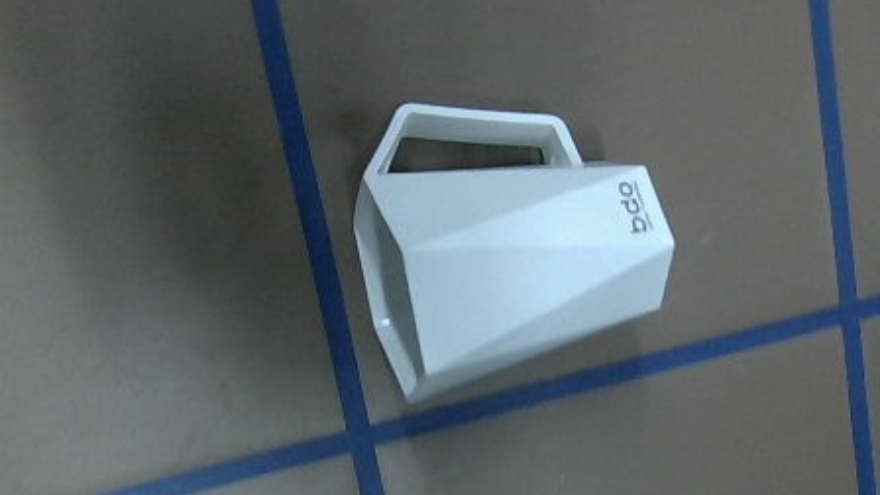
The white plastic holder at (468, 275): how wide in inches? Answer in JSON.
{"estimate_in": 4.7}
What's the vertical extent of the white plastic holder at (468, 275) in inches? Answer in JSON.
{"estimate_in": 3.0}
